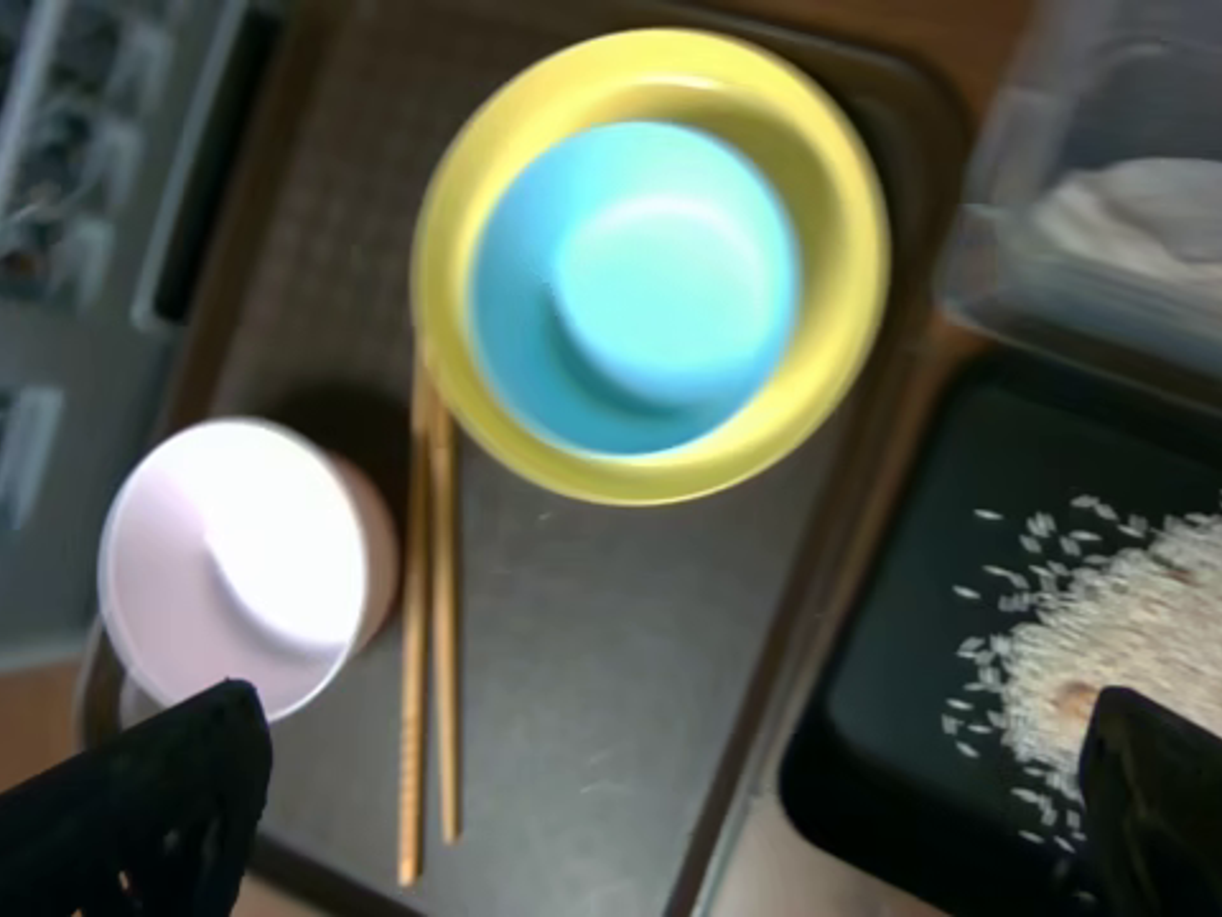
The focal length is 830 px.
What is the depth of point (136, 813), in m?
0.073
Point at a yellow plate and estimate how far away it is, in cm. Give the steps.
Location: (658, 75)
Edge pixels: (413, 266), (887, 266)
Size in the image = 887 - 413 = 474 px
True size ≈ 19.0 cm
Distance = focal length · true size / size in the image = 830 · 19.0 / 474 = 33.3 cm
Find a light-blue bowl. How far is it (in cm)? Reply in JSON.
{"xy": [635, 258], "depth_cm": 33.8}
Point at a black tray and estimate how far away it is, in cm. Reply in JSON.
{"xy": [1047, 434], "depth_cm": 30.9}
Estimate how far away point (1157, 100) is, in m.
0.301
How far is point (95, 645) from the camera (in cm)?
38.1
